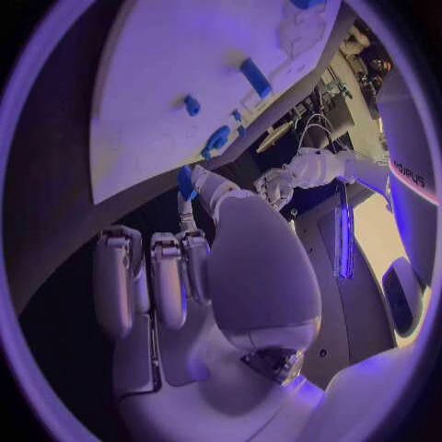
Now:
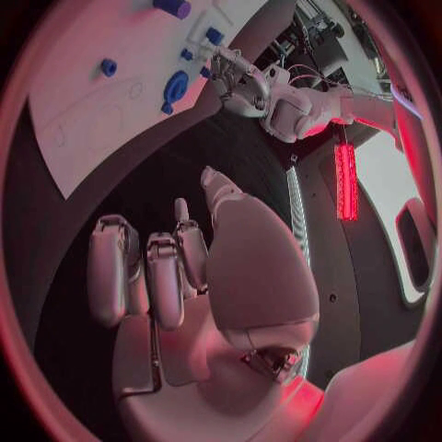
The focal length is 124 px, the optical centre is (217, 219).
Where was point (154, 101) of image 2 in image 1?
[198, 145]
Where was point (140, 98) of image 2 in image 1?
[191, 138]
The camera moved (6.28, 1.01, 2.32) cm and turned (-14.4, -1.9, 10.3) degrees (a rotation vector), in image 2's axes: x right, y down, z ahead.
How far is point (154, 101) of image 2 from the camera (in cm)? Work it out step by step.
In image 1: (198, 145)
Lens distortion: too large to triangulate
Depth ≈ 17.6 cm
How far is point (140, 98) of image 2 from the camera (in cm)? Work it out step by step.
In image 1: (191, 138)
Lens distortion: too large to triangulate
Depth ≈ 14.0 cm
